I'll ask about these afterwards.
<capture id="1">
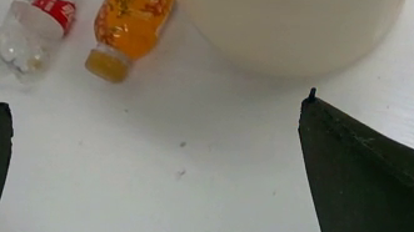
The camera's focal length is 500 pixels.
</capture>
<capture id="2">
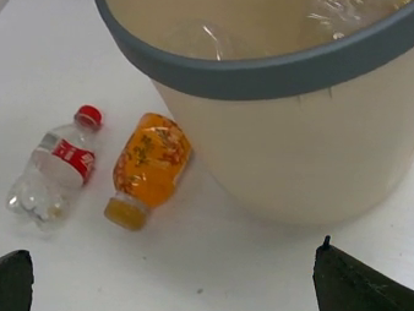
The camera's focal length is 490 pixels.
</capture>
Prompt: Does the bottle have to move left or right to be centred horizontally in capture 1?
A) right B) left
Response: A

